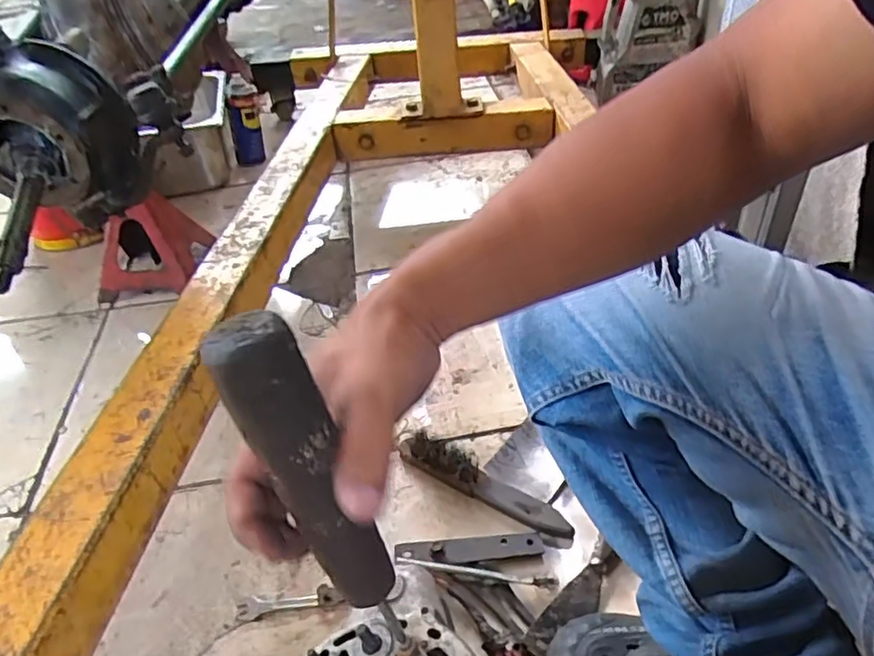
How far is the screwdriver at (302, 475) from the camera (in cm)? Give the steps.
Edges: (234, 316), (378, 606)
Physical size parallel to the image plane ≈ 15.1 cm
Size in pixels = √((378 − 234)² + (606 − 316)²) = 324 px
Focal length ≈ 620 px
Depth = focal length × physical size ÷ size in pixels = 620 × 15.1 ÷ 324 = 28.9 cm
